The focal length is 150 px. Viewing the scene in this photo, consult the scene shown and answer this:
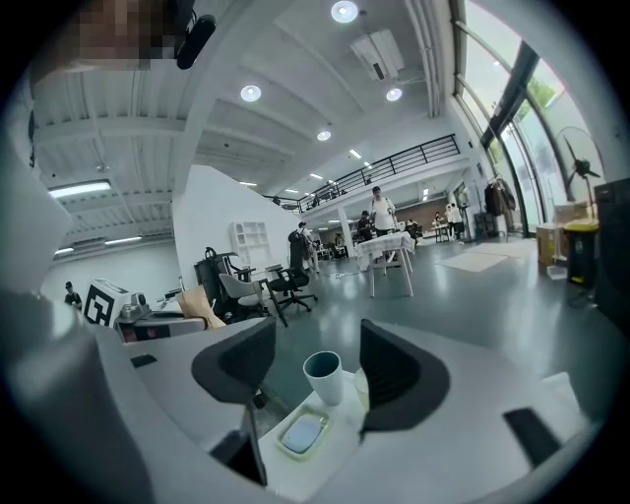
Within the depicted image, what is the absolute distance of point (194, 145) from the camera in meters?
1.23

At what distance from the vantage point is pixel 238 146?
539.1 cm

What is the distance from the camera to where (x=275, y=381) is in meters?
0.80

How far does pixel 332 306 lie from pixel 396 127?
257.74 inches

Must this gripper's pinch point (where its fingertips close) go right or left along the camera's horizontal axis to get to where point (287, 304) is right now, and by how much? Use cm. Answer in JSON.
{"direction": "left", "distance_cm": 38.9}

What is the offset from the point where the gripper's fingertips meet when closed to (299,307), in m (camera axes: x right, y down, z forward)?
(-0.233, 0.795, 2.002)

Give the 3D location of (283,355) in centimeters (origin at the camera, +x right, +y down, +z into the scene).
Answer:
(-26.7, 88.3, 107.7)

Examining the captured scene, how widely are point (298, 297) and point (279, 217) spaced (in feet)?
11.22

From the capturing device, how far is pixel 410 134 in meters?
4.06

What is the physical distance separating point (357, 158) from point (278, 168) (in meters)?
4.49

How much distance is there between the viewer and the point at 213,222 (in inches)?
119.29

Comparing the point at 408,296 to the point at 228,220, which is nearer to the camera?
the point at 408,296

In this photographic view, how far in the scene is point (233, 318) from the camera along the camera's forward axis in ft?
6.59

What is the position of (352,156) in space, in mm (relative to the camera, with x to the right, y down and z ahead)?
(1966, -5028, 7040)

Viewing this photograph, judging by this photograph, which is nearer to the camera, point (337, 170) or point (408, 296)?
point (408, 296)

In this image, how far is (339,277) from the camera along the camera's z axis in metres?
3.48

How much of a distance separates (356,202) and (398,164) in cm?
219.5

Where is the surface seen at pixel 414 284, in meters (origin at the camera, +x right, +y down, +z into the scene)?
(1.376, 0.484, 1.823)

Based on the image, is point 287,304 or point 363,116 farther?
point 363,116

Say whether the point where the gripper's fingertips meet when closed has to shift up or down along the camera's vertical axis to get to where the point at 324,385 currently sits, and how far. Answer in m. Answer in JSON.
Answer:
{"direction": "down", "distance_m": 0.207}

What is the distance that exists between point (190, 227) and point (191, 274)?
3.117 ft

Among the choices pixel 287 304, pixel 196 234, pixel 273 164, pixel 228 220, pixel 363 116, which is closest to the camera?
pixel 287 304

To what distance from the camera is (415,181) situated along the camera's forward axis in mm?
4299

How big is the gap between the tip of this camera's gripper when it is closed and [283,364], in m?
1.21

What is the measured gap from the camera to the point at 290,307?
86.32 inches

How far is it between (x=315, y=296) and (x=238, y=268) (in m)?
1.44

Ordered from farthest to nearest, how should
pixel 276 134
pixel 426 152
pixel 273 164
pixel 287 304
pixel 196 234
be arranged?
pixel 273 164 → pixel 276 134 → pixel 426 152 → pixel 196 234 → pixel 287 304
